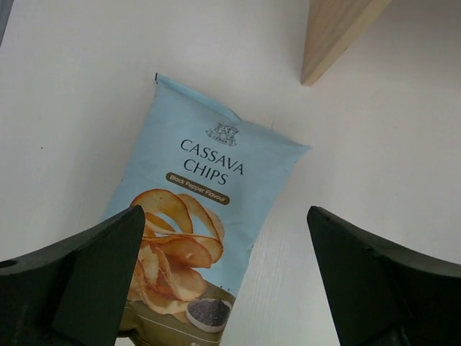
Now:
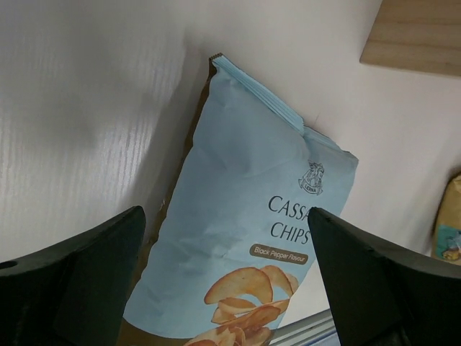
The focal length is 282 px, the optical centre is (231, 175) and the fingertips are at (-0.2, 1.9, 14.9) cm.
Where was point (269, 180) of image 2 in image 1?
[181, 129]
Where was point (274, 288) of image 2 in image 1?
[192, 219]
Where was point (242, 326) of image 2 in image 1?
[163, 249]
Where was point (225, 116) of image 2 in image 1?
[156, 100]
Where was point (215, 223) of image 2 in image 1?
[141, 154]
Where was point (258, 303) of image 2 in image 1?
[177, 228]
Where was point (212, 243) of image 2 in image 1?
[139, 167]
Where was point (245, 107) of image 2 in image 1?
[169, 95]
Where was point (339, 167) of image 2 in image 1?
[265, 138]
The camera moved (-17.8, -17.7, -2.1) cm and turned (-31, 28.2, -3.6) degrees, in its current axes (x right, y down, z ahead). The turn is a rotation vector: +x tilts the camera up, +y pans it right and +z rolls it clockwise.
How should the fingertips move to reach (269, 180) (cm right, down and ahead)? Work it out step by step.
Match in image 1: (181, 129)
Lens distortion: small
Without the rotation = (181, 129) rotated by (31, -28.2, 3.6) degrees = (-39, -132)
Shift in y = -132 - 180 = -312 px
Pixels from centre = -132 - 175 = -307 px
Depth = (focal length × move down - pixels from centre × move ahead) / shift = (282 × (-17.7) - (-307) × (-2.1)) / (-312) = (-4991.4 - 644.7) / (-312) = -5636.1 / (-312) = 18.1 cm
Right of the camera = (x - centre x) × depth / focal length = (269 - 231) × 18.1 / 282 = 2.4 cm
Down from the camera = (y - centre y) × depth / focal length = (180 - 175) × 18.1 / 282 = 0.3 cm
Offset = (right, down, depth) - fingertips = (2.4, 0.3, 18.1) - (-0.2, 1.9, 14.9) = (2.6, -1.6, 3.2) cm
Is that point where the fingertips would close? no
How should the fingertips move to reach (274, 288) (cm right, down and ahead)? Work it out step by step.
Match in image 1: (192, 219)
Lens distortion: small
Without the rotation = (192, 219) rotated by (31, -28.2, 3.6) degrees = (13, 39)
Shift in x = 13 - 274 = -261 px
Pixels from centre = 13 - 231 = -218 px
Depth = (focal length × move right - pixels from centre × move ahead) / shift = (282 × (-17.8) - (-218) × (-2.1)) / (-261) = (-5019.6 - 457.8) / (-261) = -5477.4 / (-261) = 21.0 cm
Right of the camera = (x - centre x) × depth / focal length = (274 - 231) × 21.0 / 282 = 3.2 cm
Down from the camera = (y - centre y) × depth / focal length = (288 - 175) × 21.0 / 282 = 8.4 cm
Offset = (right, down, depth) - fingertips = (3.2, 8.4, 21.0) - (-0.2, 1.9, 14.9) = (3.4, 6.5, 6.1) cm
Is that point where the fingertips would close? no
